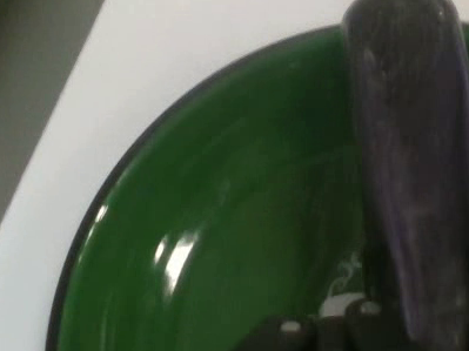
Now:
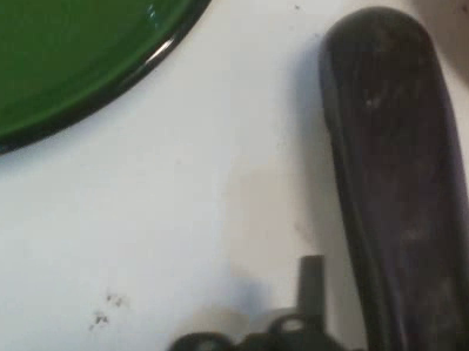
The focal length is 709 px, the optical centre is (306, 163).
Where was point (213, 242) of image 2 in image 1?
out of view
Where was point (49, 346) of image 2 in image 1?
out of view
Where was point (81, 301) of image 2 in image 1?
out of view
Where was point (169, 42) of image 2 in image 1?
out of view
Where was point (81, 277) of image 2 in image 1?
out of view
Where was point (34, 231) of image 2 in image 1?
out of view
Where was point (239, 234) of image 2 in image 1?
out of view
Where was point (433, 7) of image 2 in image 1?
out of view
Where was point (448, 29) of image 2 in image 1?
out of view
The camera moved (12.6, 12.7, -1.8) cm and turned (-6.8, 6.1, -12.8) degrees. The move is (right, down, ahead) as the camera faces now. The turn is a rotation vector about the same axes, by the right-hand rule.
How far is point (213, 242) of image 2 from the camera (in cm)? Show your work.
In image 1: out of view, so can't triangulate
Estimated depth ≈ 24.0 cm
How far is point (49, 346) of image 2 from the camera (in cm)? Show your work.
In image 1: out of view, so can't triangulate
Estimated depth ≈ 22.6 cm
